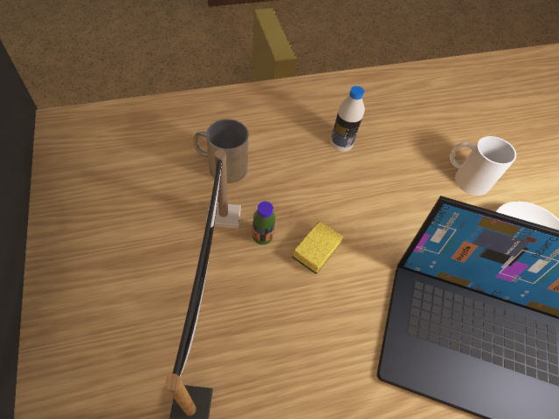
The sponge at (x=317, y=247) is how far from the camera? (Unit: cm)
82.4 cm
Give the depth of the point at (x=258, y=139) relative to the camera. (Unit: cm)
101.7 cm
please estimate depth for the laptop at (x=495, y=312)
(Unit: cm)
79.9 cm
